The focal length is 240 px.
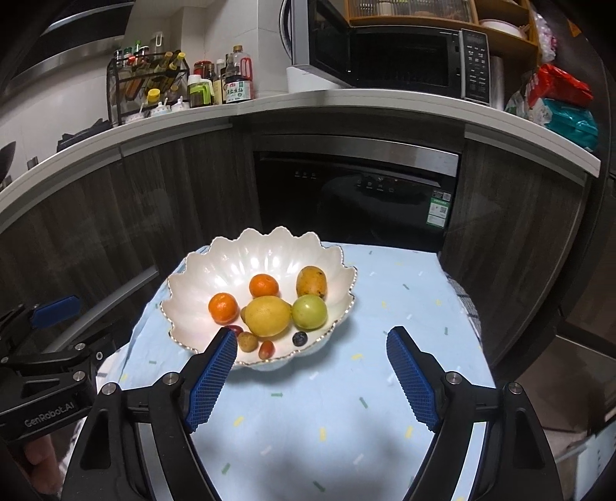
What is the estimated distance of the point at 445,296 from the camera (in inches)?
14.14

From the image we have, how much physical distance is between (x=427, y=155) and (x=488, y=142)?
14.2 centimetres

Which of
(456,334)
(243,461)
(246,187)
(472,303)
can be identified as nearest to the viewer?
(243,461)

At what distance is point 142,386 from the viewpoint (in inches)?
9.14

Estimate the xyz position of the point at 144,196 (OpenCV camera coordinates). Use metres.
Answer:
(-0.418, -0.174, 0.470)

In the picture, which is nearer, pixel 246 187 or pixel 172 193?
pixel 172 193

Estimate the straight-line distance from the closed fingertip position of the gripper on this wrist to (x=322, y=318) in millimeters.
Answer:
180

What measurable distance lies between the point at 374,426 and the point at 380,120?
54.4cm

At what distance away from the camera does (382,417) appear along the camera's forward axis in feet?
0.710

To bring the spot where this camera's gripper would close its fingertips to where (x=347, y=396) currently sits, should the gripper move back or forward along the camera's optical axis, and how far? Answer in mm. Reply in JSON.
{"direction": "forward", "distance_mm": 115}

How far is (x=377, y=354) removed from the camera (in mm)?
290

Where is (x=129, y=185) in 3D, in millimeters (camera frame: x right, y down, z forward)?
(-436, -192, 423)

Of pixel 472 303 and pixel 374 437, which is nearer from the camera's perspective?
pixel 374 437

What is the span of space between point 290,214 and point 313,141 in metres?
0.248

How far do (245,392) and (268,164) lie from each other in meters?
0.624

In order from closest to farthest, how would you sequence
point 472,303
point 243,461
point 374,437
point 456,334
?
point 243,461 < point 374,437 < point 456,334 < point 472,303

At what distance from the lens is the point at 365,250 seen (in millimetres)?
487

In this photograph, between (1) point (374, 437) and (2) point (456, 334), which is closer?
(1) point (374, 437)

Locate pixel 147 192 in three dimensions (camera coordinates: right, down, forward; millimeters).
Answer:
(-412, -184, 473)

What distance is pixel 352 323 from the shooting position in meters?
0.337

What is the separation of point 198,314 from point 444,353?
364 mm

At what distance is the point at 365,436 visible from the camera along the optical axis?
0.658 feet

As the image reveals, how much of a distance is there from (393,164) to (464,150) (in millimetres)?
168

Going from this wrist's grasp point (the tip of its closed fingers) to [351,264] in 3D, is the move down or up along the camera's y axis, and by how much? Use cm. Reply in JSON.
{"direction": "up", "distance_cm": 3.8}

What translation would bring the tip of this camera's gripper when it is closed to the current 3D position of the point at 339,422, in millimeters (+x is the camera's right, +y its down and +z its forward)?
(30, 135, 89)

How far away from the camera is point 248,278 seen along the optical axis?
411 mm

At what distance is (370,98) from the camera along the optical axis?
389mm
